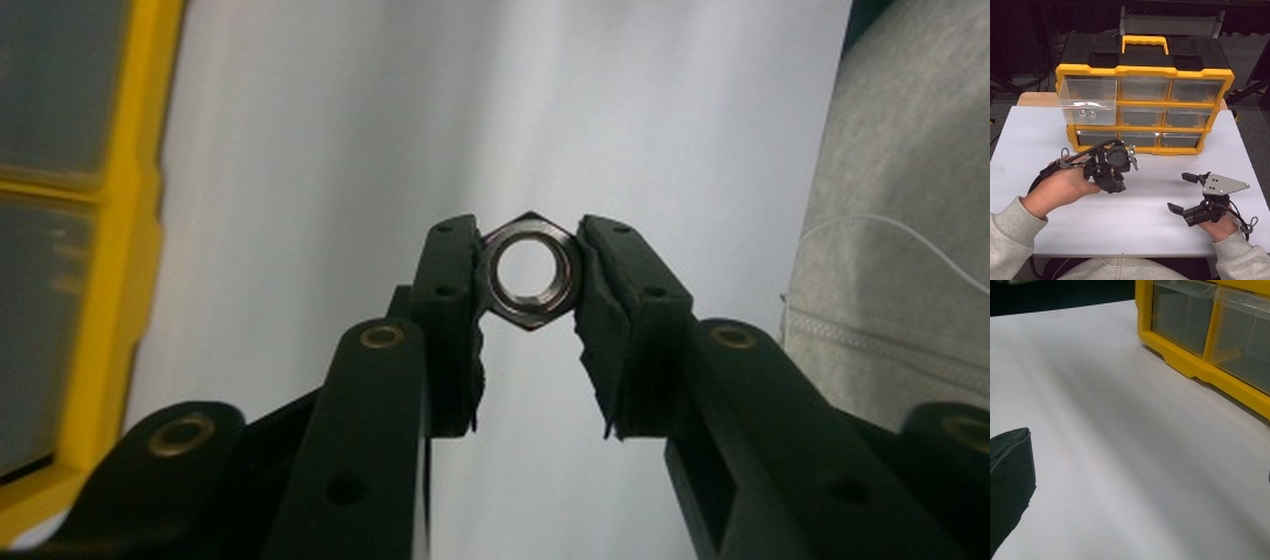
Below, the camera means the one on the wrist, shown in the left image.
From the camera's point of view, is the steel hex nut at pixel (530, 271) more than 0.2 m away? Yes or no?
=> Yes.
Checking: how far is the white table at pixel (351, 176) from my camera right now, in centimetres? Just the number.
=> 24.0
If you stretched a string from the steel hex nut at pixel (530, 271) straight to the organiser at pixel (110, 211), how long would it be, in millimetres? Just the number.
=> 187
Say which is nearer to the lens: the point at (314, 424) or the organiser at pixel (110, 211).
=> point at (314, 424)
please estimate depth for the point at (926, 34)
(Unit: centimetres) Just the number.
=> 24.7
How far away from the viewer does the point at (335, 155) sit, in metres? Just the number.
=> 0.240
